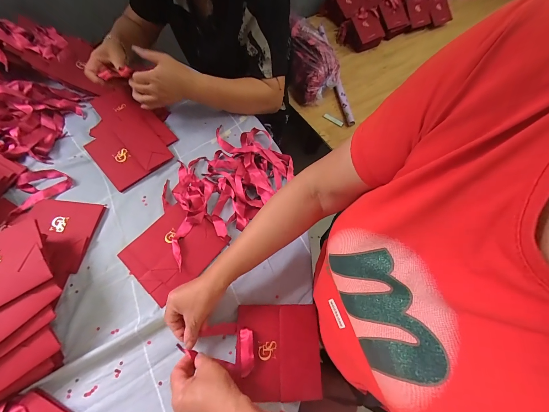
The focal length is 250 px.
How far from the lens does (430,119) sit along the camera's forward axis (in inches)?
7.76

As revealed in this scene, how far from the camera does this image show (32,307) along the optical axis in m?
0.38

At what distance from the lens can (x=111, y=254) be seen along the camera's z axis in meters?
0.49

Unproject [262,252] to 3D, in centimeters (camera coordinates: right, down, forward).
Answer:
(-1.9, 7.4, 39.3)

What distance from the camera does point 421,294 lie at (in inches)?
8.24

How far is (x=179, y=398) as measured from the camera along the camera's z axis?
31.5 centimetres

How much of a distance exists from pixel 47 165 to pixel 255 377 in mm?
648

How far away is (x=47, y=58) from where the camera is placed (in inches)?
26.37

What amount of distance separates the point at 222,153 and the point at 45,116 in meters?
0.46

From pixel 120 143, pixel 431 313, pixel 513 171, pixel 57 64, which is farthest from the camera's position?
pixel 57 64

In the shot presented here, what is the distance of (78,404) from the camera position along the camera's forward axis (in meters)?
0.38

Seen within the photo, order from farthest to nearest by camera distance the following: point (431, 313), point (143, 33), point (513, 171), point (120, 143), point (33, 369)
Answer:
point (143, 33) → point (120, 143) → point (33, 369) → point (431, 313) → point (513, 171)

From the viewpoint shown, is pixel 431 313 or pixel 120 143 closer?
pixel 431 313

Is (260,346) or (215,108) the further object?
(215,108)

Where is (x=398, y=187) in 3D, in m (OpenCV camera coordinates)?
(0.107, -0.016, 0.216)

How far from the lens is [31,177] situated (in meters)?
0.56

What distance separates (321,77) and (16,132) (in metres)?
1.07

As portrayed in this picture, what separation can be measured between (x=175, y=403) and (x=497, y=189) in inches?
16.01

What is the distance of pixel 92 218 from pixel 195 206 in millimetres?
215

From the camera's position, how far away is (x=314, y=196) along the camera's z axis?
1.223 ft

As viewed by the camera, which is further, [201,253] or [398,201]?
[201,253]

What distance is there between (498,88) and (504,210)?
3.14 inches

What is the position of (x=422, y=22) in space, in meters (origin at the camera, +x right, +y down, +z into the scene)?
(0.989, -1.229, 1.669)
